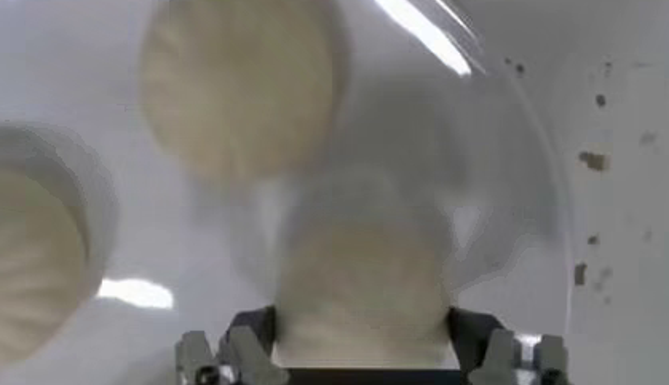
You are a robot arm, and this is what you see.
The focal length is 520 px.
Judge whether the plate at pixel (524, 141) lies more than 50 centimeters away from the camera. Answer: Nope.
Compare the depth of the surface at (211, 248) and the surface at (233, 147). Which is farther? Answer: The surface at (211, 248) is farther.
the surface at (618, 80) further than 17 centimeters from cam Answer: Yep.
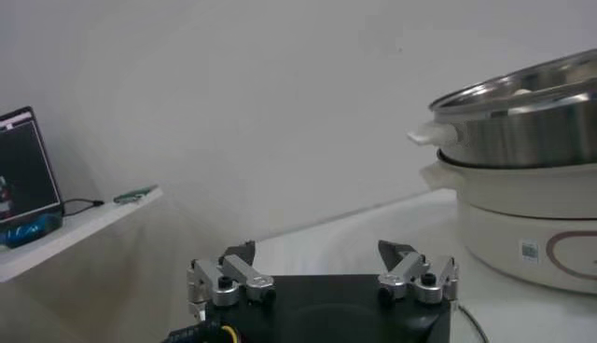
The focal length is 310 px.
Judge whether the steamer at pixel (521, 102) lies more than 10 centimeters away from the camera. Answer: Yep.
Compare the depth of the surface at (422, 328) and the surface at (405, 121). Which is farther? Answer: The surface at (405, 121) is farther.
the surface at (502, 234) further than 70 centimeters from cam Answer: Nope.
